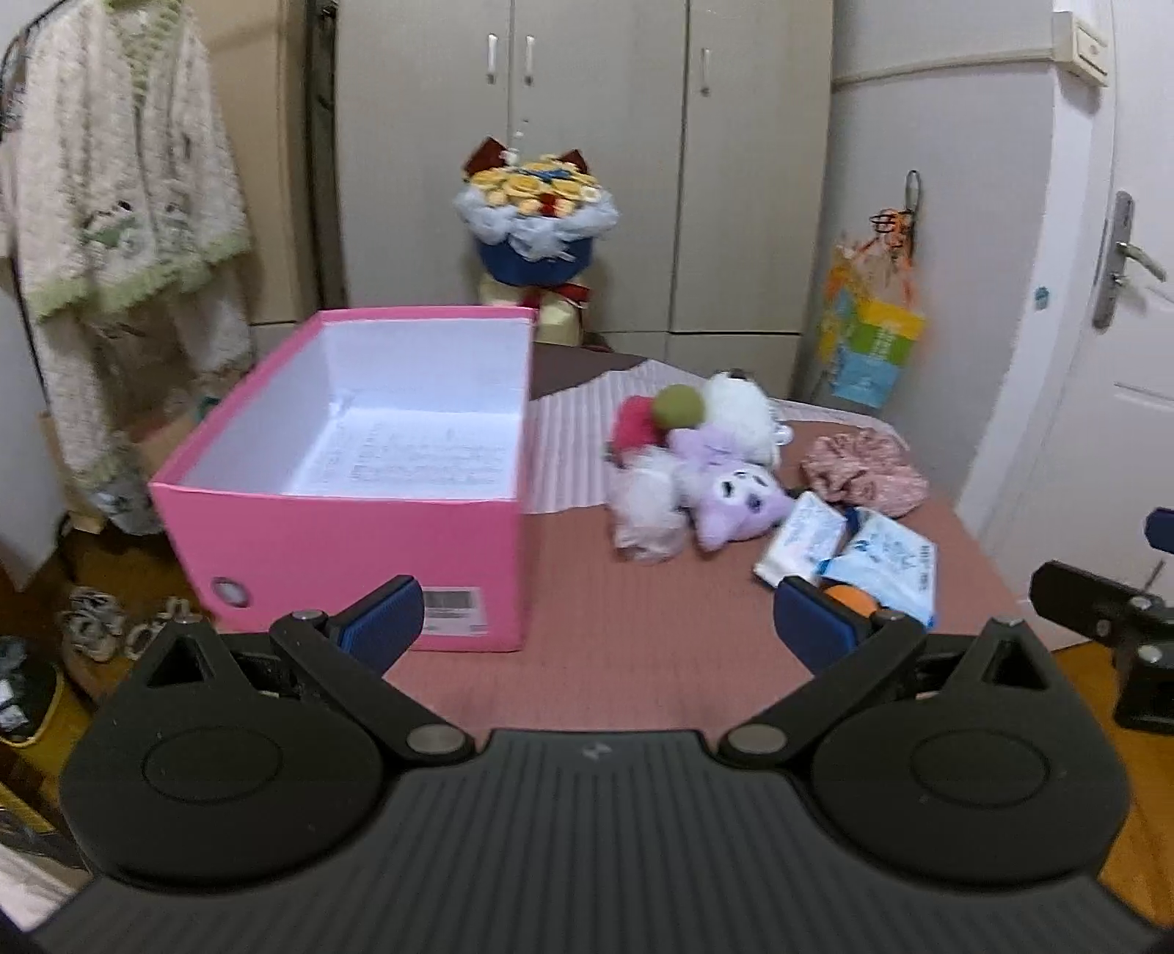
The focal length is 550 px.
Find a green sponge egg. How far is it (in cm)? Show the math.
Pixel: (679, 405)
Edges: (674, 384), (680, 428)
Apparent span = sqrt((680 - 674)^2 + (428 - 384)^2) = 44 px
Real span: about 3.6 cm
Distance from the camera = focal length * real span / apparent span = 550 * 3.6 / 44 = 45.0 cm
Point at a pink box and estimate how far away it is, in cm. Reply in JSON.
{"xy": [368, 455], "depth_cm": 45.3}
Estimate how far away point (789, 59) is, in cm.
90.4
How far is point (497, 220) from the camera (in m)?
0.771
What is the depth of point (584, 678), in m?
0.284
